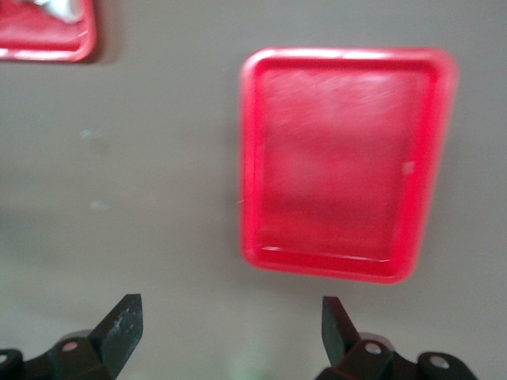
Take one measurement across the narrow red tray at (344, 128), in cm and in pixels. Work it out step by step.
Physical size ≈ 33.4 cm
Edge pixels: (348, 48), (348, 278)
Apparent size = 278 - 48 = 230 px
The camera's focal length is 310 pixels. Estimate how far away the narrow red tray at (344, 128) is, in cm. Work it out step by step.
Distance from the camera = focal length * physical size / apparent size = 310 * 33.4 / 230 = 45.0 cm
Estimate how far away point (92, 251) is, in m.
0.605
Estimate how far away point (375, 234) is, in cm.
48.0
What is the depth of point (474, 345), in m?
0.510
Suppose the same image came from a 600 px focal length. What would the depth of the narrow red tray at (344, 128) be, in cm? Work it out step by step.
Distance from the camera = focal length * physical size / apparent size = 600 * 33.4 / 230 = 87.1 cm
